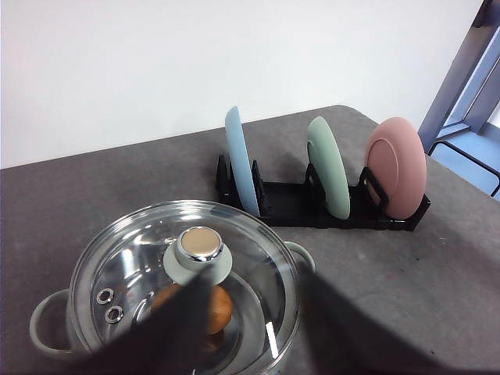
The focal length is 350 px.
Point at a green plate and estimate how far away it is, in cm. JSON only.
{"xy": [323, 152], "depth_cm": 59.0}
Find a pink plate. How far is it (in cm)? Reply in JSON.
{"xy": [394, 158], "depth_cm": 64.3}
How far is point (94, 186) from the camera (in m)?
0.670
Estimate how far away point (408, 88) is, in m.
1.409
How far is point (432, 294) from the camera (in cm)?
61.4
